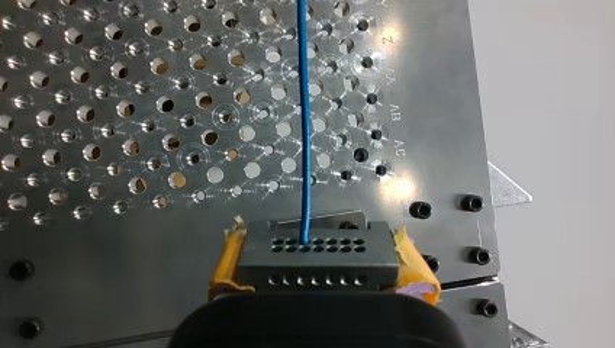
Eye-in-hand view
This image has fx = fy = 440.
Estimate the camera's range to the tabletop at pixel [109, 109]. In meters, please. From the viewpoint of this photo, the tabletop at pixel [109, 109] is 0.227 m away.
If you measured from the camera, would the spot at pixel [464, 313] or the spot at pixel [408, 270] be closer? Looking at the spot at pixel [464, 313] and the spot at pixel [408, 270], what sits nearer the lens is the spot at pixel [408, 270].
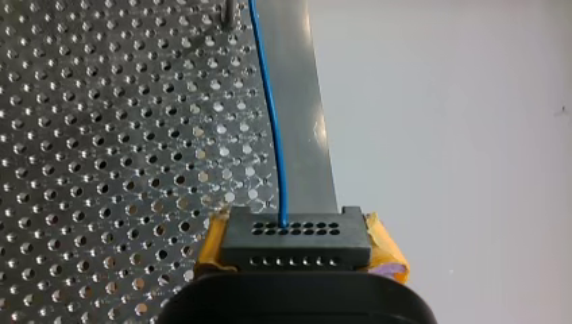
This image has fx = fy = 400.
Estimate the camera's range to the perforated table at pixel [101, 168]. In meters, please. From the viewpoint of this photo, the perforated table at pixel [101, 168] is 0.334 m away.
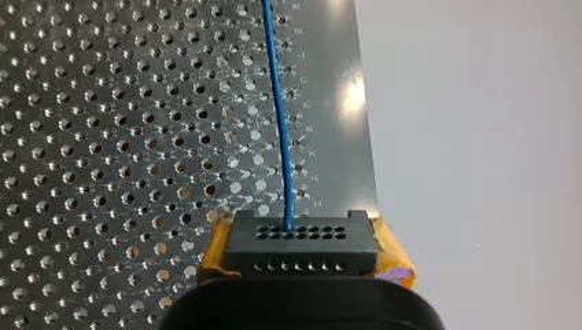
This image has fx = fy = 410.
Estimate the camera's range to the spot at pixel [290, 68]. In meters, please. From the viewpoint of this photo, the spot at pixel [290, 68] is 0.332 m away.
